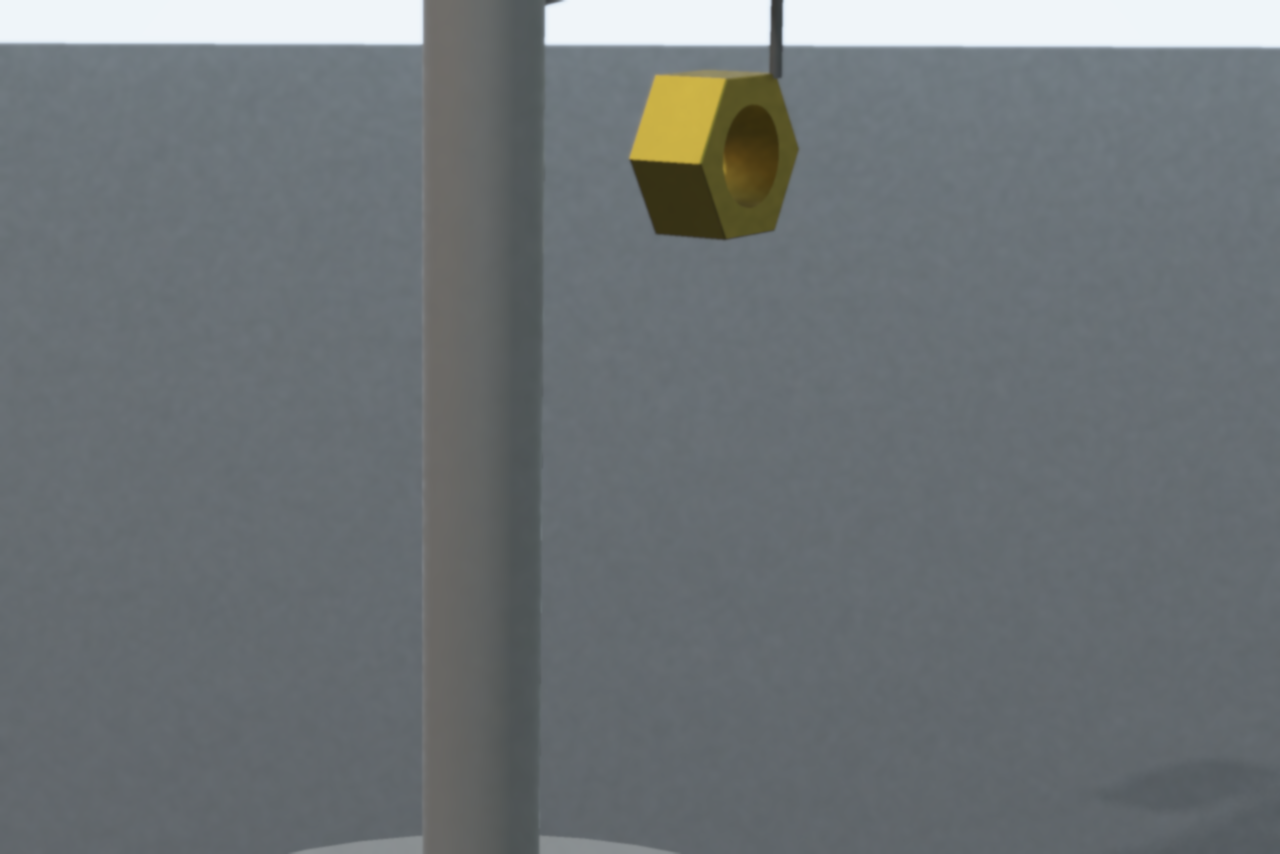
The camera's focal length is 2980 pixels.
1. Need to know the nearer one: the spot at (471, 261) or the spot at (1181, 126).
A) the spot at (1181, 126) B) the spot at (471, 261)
B) the spot at (471, 261)
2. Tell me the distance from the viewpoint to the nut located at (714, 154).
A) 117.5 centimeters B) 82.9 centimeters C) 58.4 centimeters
C) 58.4 centimeters
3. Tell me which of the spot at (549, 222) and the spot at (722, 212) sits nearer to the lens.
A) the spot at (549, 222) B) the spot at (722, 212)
B) the spot at (722, 212)
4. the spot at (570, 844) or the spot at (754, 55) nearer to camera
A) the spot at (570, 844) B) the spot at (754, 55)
A) the spot at (570, 844)
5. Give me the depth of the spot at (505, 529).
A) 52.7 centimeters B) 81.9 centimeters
A) 52.7 centimeters
